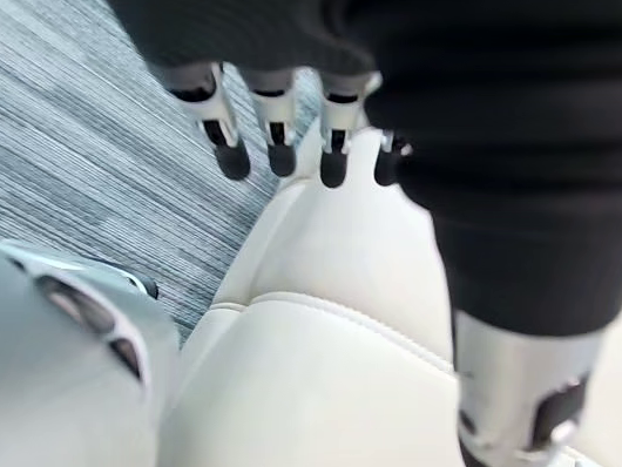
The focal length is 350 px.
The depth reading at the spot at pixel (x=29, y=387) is 11.2 cm.
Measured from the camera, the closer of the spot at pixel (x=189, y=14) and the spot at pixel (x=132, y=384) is the spot at pixel (x=189, y=14).
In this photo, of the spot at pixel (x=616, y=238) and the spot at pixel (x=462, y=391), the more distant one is the spot at pixel (x=462, y=391).
